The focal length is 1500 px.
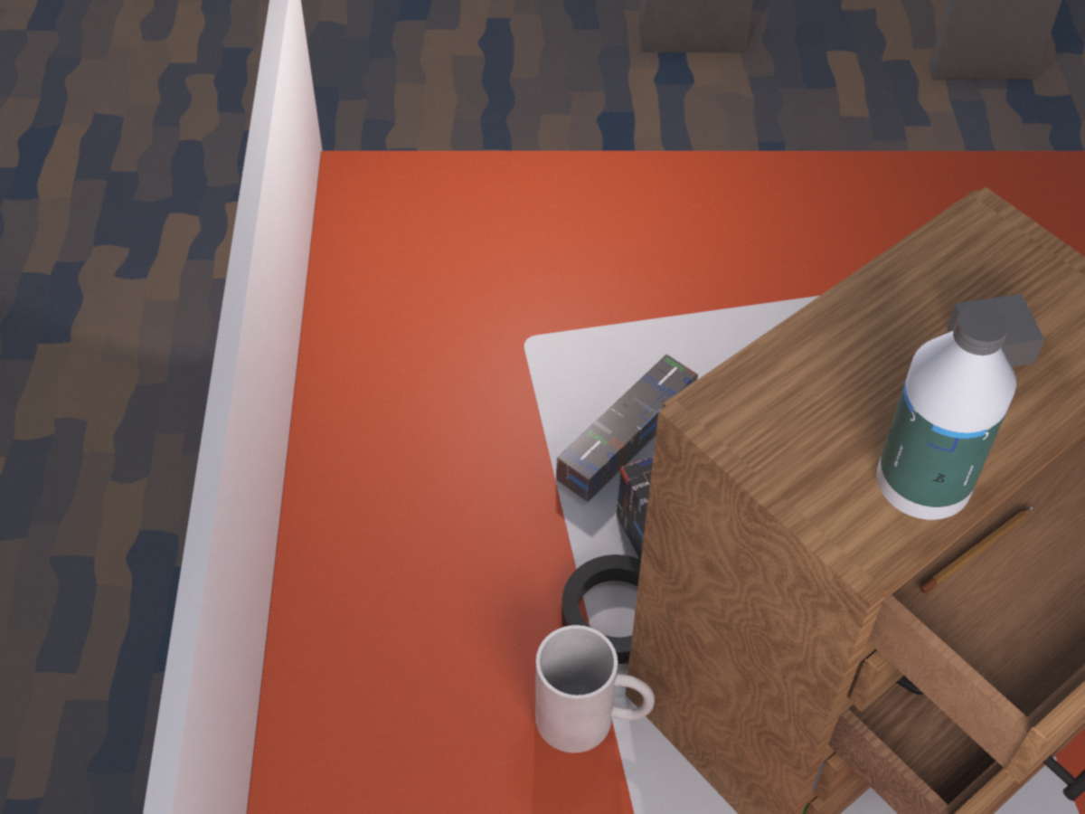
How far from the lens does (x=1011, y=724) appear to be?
0.961 m

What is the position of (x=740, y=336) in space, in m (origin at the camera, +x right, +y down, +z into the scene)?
(0.221, -0.080, 1.686)

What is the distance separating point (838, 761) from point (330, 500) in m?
0.602

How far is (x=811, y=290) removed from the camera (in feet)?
5.671

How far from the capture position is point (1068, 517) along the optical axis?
1.112 metres

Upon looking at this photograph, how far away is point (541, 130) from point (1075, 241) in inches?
47.78

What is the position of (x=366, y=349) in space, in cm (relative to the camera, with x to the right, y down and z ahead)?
(-19.5, -6.4, 166.9)

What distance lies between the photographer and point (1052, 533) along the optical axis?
3.622ft

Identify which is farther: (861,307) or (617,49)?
(617,49)

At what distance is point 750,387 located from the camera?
1.079 metres

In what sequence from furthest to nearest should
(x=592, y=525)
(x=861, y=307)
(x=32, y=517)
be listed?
(x=32, y=517) → (x=592, y=525) → (x=861, y=307)

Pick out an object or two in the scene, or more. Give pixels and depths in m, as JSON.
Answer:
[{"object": "mug", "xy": [580, 674], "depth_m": 1.403}, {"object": "pencil", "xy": [974, 551], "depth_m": 1.086}]

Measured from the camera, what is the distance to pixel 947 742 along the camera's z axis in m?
1.188

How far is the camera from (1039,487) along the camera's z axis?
112.9 centimetres

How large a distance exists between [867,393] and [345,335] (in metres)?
0.759

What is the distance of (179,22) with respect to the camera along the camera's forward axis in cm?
294.3

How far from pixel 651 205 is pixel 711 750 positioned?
731mm
